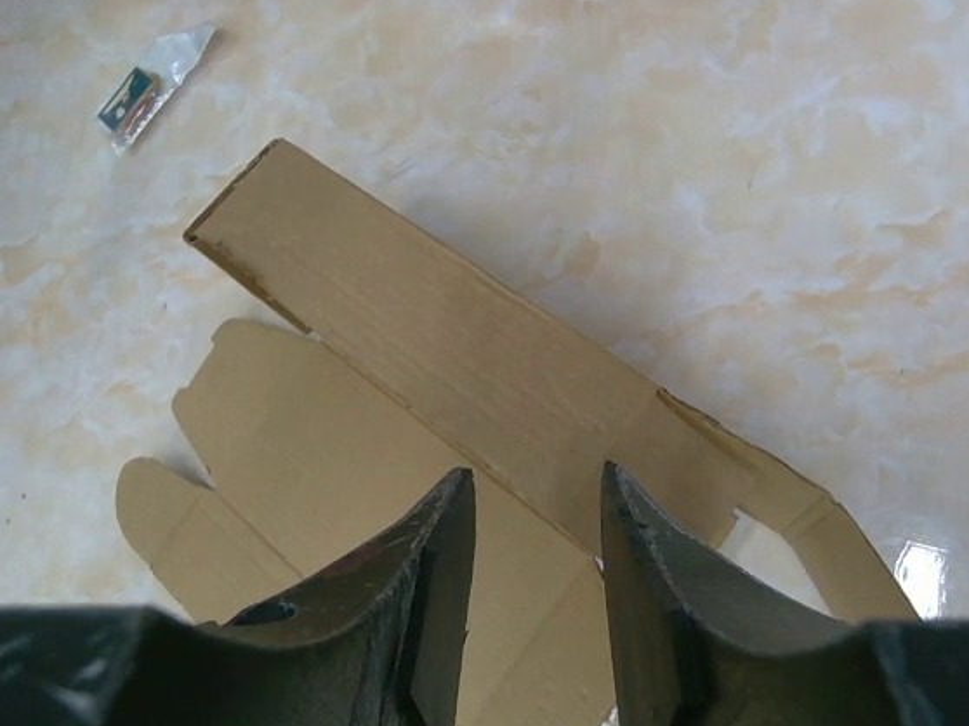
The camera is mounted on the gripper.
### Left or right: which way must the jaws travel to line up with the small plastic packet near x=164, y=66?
Left.

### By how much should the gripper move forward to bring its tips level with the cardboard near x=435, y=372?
Approximately 5.9 centimeters.

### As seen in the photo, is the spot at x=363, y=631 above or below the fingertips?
Below.

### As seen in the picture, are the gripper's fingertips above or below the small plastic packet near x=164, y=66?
Below.

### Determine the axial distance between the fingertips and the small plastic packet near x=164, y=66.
Approximately 32.5 centimeters.

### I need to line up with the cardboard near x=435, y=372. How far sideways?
Left: 3.3 centimeters.

